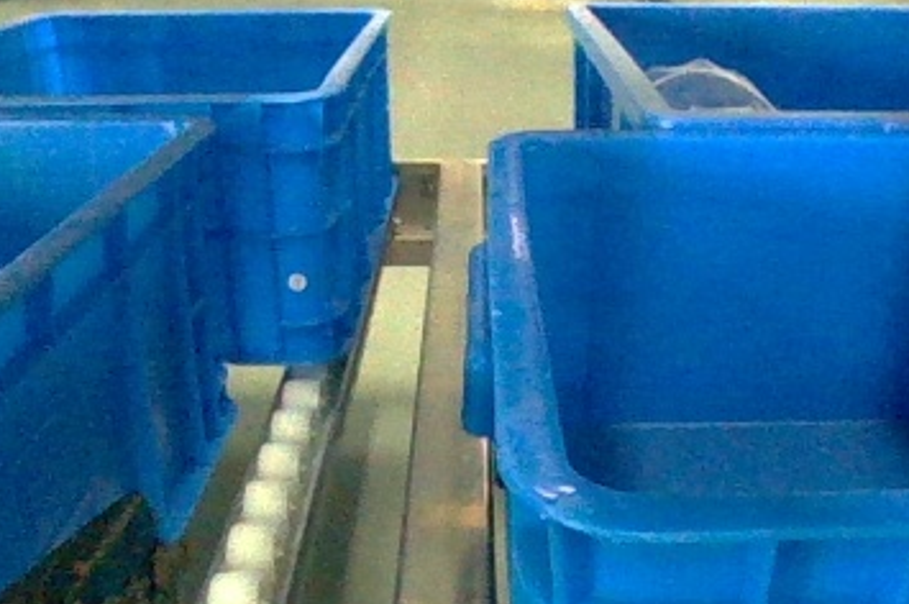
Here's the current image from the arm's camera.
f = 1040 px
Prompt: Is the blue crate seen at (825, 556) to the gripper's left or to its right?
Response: Right.

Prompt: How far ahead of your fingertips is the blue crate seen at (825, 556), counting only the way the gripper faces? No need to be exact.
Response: Roughly 7 cm.

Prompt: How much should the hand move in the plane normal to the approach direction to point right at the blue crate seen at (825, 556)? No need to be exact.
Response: Right 5 cm / down 7 cm.

